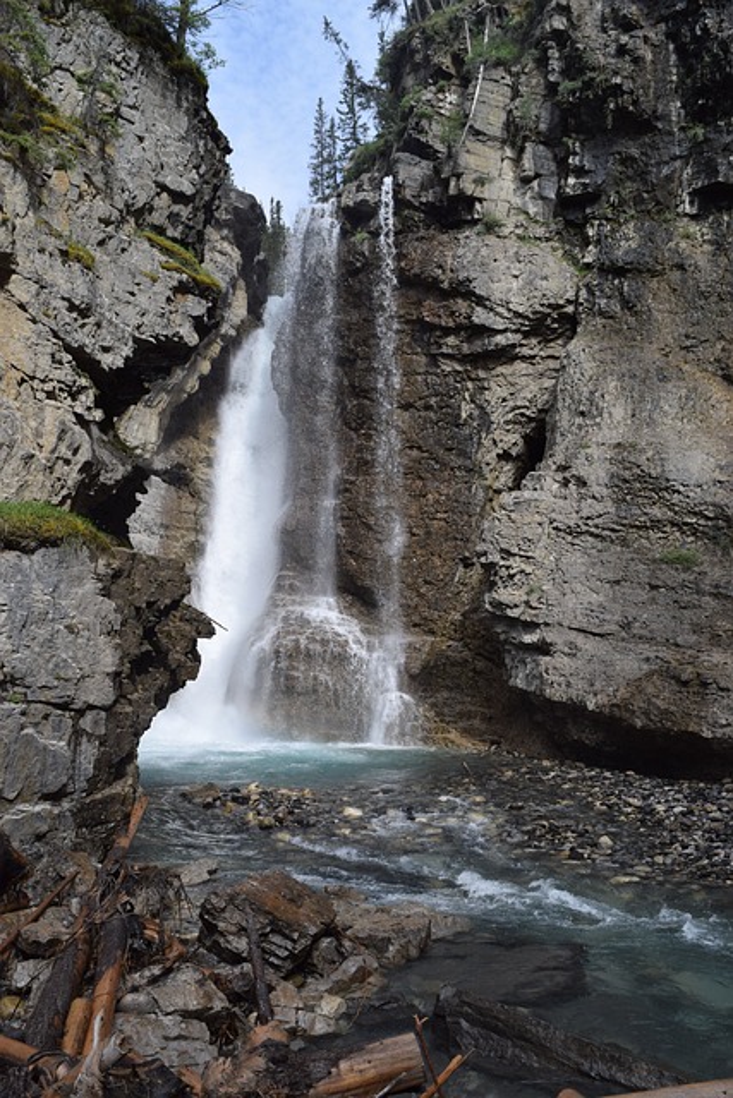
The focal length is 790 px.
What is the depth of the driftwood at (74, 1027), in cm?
506.6
